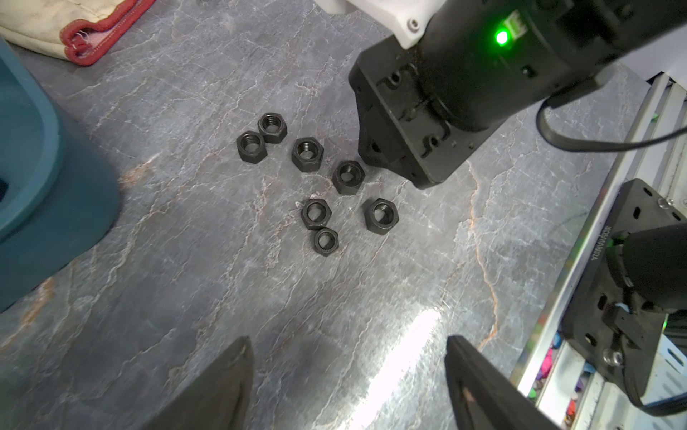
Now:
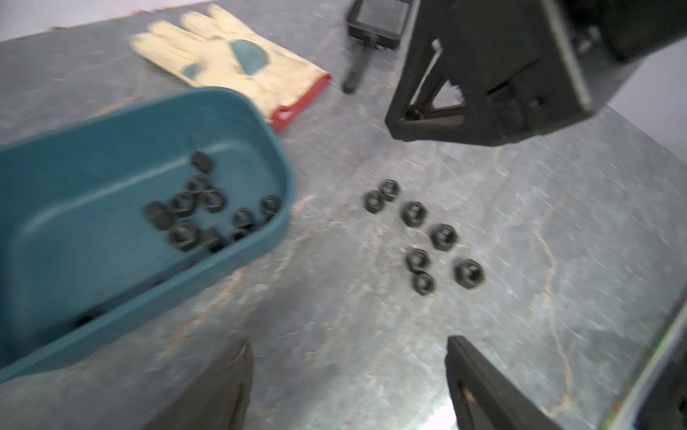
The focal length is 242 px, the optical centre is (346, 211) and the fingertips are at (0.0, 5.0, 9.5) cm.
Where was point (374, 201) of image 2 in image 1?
[252, 146]
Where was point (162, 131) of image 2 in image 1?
out of view
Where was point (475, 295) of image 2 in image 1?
[390, 240]
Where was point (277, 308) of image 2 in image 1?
[117, 323]
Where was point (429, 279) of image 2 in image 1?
[332, 234]
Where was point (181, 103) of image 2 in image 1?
out of view
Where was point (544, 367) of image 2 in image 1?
[470, 302]
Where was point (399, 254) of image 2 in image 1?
[293, 211]
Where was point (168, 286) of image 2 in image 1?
out of view
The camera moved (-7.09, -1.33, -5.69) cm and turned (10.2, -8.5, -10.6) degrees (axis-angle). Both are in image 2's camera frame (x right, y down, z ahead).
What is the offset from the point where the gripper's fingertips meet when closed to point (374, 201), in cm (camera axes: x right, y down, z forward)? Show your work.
In image 1: (252, 146)
Lens distortion: small
Without the rotation = (252, 146) rotated by (-10.2, 8.5, 10.6) degrees = (302, 180)
Disparity in x = 302 − 374 = -72 px
Pixels from centre = 302 − 346 = -44 px
Depth = (focal length × move right − pixels from centre × move ahead) ÷ disparity = (242 × (-7.09) − (-44) × (-5.69)) ÷ (-72) = (-1715.78 − 250.36) ÷ (-72) = -1966.14 ÷ (-72) = 27.3 cm
Right of the camera = (x − centre x) × depth ÷ focal length = (374 − 346) × 27.3 ÷ 242 = 3.2 cm
Down from the camera = (y − centre y) × depth ÷ focal length = (201 − 211) × 27.3 ÷ 242 = -1.1 cm
Offset = (right, down, depth) − fingertips = (3.2, -1.1, 27.3) − (0.0, 5.0, 9.5) = (3.2, -6.1, 17.8) cm
Between the fingers? no
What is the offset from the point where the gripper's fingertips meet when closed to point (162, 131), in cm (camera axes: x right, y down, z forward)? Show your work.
In image 1: out of view, so can't triangulate
Estimated depth ≈ 23.6 cm
Right of the camera ≈ -18.0 cm
Down from the camera ≈ -7.3 cm
Offset = (right, down, depth) − fingertips = (-18.0, -7.3, 23.6) − (0.0, 5.0, 9.5) = (-18.0, -12.3, 14.1) cm
Between the fingers? no
